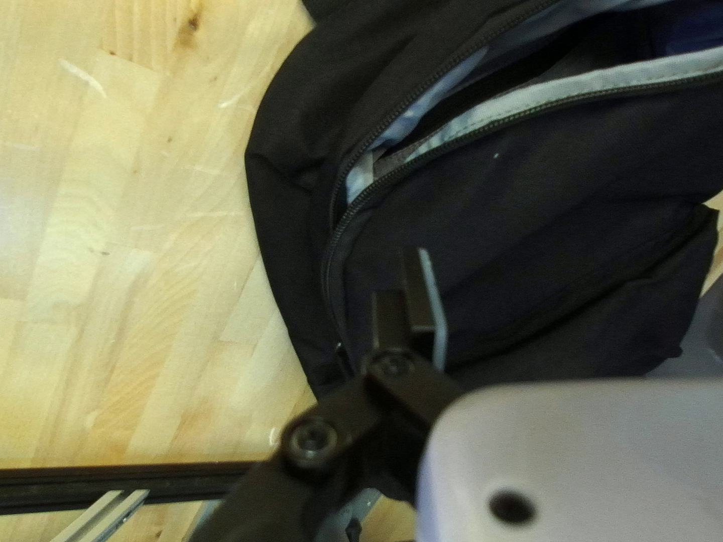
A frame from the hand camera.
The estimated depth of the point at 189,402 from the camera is 14.7 inches.
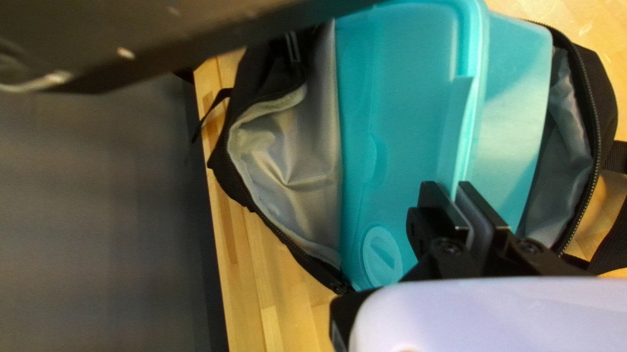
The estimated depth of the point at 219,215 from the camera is 21.4 inches.
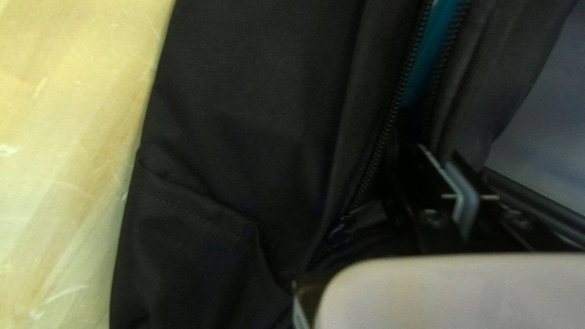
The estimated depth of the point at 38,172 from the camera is 7.7 inches.
